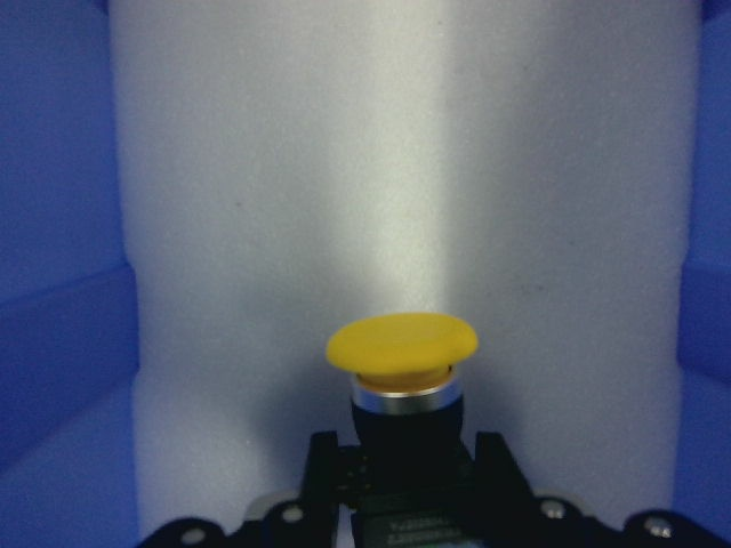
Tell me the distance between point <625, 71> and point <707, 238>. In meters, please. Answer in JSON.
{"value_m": 0.057}
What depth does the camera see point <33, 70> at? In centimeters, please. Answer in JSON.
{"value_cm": 11.8}
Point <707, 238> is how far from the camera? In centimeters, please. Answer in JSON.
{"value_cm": 16.0}
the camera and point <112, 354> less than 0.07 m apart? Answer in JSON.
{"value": false}
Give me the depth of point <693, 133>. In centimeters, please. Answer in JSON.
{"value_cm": 16.5}
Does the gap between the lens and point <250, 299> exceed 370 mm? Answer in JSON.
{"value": false}
